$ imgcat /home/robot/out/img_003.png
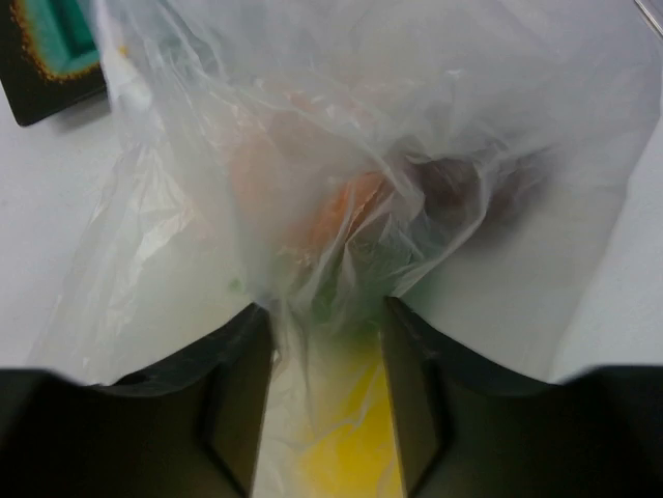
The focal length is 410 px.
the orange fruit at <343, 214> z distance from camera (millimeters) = 212
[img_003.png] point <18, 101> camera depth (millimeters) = 262
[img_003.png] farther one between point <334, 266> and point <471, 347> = point <471, 347>
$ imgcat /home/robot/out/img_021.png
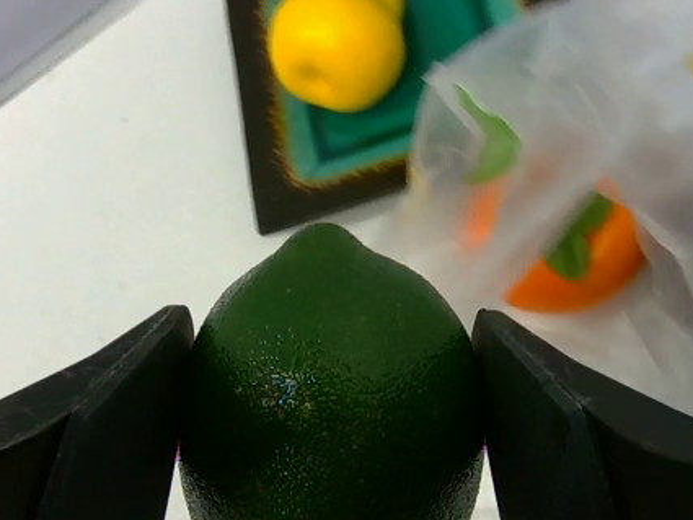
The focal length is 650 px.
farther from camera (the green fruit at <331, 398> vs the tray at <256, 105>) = tray
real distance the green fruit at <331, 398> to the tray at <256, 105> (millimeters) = 325
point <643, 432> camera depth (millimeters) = 77
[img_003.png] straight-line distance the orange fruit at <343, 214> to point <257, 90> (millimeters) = 110
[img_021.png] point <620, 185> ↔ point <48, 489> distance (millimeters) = 171
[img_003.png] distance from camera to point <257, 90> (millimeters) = 261
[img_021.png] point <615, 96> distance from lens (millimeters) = 178
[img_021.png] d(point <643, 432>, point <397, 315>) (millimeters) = 52
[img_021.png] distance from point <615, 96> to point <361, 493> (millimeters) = 132
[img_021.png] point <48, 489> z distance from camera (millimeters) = 75
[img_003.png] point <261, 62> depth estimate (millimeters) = 267
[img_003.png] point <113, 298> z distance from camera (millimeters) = 272
